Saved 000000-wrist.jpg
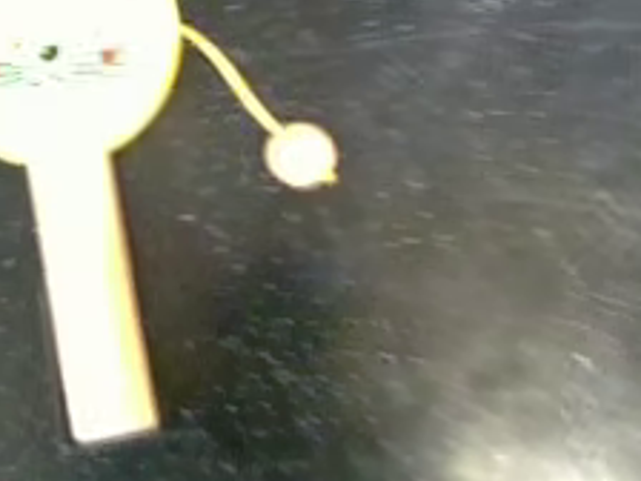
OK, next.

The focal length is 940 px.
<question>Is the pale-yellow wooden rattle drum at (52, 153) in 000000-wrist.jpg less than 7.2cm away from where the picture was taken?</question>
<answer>Nope</answer>
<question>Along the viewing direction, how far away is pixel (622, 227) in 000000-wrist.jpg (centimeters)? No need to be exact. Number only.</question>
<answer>19</answer>
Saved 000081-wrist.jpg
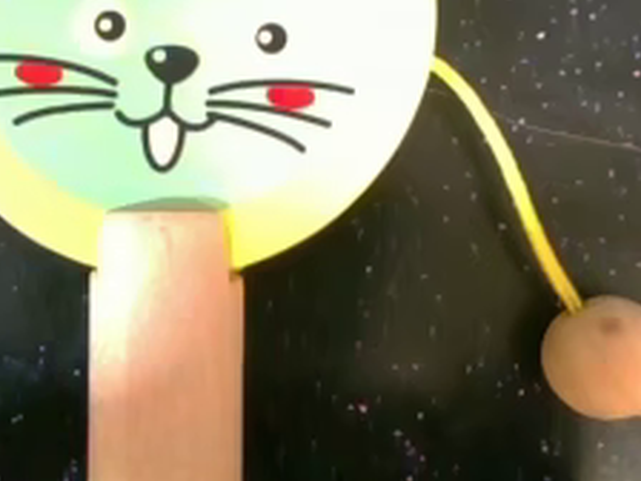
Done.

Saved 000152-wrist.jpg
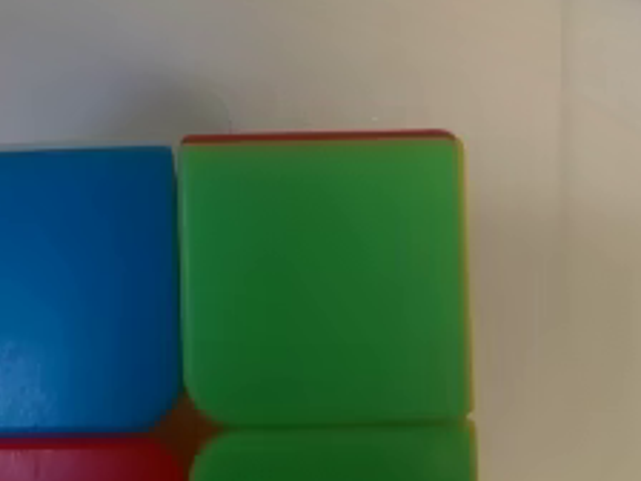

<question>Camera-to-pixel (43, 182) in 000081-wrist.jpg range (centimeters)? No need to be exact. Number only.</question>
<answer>8</answer>
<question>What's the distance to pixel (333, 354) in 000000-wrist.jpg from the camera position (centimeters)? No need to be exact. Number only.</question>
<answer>18</answer>
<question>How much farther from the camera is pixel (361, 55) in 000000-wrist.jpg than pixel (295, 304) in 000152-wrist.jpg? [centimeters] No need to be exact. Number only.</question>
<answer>11</answer>
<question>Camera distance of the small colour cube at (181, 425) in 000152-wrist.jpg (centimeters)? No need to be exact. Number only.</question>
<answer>8</answer>
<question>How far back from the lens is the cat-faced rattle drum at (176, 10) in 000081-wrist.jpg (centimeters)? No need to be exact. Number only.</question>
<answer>8</answer>
